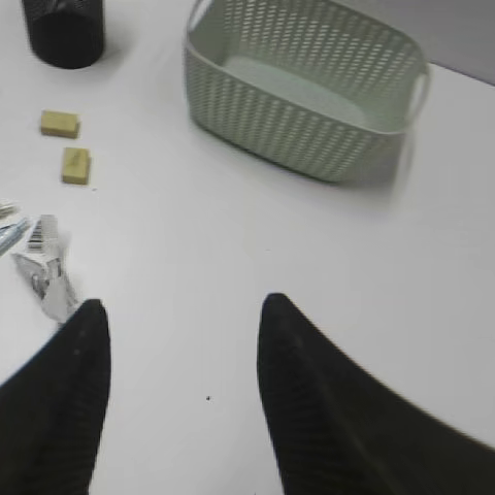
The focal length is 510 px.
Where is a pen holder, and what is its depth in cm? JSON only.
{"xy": [64, 28], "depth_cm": 47.0}
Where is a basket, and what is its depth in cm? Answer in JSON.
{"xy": [307, 83], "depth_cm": 54.4}
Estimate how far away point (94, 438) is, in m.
0.10
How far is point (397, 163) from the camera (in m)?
0.50
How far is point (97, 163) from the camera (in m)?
0.45
